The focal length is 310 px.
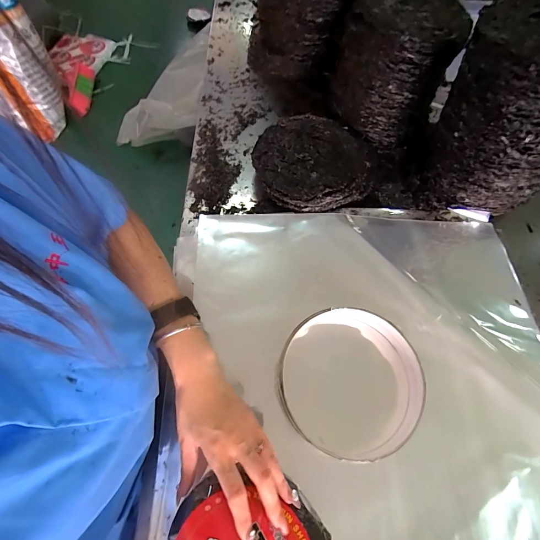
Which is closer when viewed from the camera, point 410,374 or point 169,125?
point 410,374

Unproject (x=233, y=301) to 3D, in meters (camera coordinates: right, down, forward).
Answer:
(-0.056, 0.049, 0.478)

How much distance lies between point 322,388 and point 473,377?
0.698ft

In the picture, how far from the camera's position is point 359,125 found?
618mm

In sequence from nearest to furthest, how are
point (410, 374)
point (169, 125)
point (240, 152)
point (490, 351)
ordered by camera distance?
point (410, 374)
point (490, 351)
point (240, 152)
point (169, 125)

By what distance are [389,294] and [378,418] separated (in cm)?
17.7

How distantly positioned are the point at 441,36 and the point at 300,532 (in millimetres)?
713

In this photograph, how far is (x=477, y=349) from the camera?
0.441 m

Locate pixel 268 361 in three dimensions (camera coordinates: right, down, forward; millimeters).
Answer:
(-2, 129, 434)

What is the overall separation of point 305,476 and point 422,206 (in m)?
0.485

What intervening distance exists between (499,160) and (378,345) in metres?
0.328

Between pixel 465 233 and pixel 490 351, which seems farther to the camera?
pixel 465 233

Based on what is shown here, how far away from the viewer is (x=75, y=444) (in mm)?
219

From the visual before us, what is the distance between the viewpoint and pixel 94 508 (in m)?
0.251

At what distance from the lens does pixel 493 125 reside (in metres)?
0.423

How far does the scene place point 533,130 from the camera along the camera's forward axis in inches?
15.99

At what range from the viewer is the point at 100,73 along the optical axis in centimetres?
188.0

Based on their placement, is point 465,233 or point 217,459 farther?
point 465,233

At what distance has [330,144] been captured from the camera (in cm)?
58.2

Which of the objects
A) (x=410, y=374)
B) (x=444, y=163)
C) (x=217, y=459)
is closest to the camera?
(x=217, y=459)

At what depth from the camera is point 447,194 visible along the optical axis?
0.561 meters

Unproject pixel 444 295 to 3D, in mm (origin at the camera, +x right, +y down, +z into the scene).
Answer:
(267, 39, 466)

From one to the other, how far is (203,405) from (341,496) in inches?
8.91
